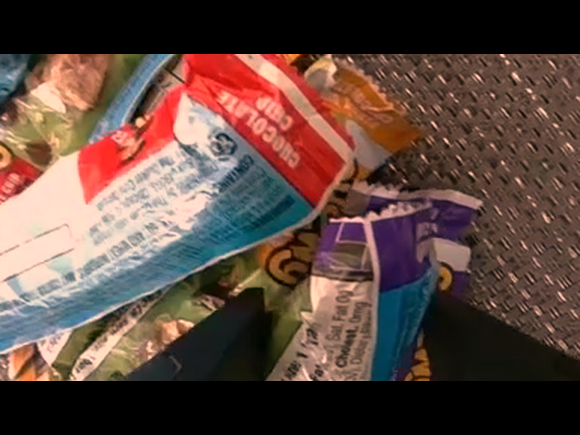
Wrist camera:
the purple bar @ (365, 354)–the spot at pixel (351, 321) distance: 0.7 cm
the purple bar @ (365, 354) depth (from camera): 8.5 cm
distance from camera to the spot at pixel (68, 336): 12.4 cm
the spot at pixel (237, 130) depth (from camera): 8.1 cm
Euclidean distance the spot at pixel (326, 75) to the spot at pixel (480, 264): 6.1 cm
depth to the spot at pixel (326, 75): 9.8 cm
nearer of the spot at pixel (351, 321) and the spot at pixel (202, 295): The spot at pixel (351, 321)
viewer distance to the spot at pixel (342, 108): 10.2 cm
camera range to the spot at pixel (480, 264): 12.0 cm
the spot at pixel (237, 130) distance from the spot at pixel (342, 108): 3.0 cm
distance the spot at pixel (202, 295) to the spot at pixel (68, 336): 3.9 cm
